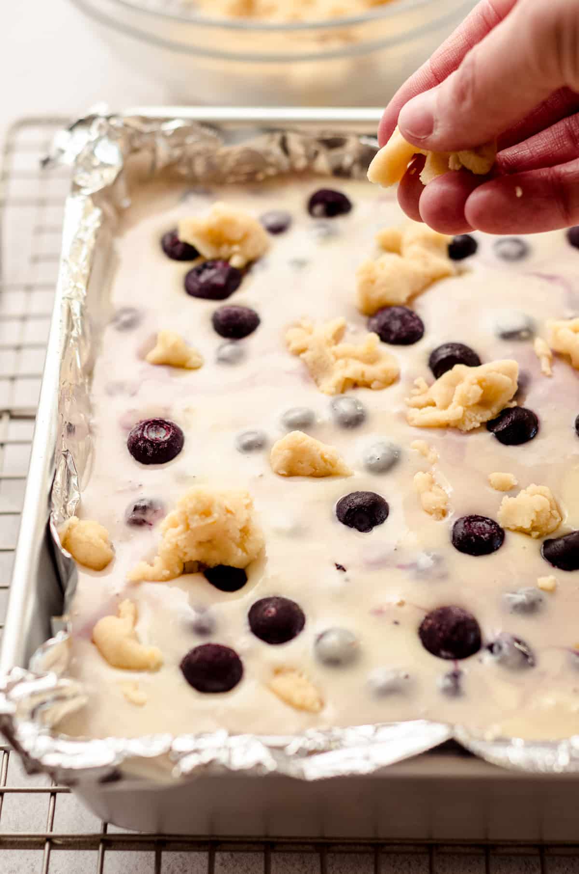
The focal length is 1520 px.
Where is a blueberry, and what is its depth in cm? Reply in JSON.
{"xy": [450, 633], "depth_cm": 36.7}
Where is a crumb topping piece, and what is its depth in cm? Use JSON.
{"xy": [205, 535], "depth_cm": 37.9}
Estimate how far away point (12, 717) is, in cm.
34.2
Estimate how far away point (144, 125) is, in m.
0.485
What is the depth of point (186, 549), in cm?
38.1
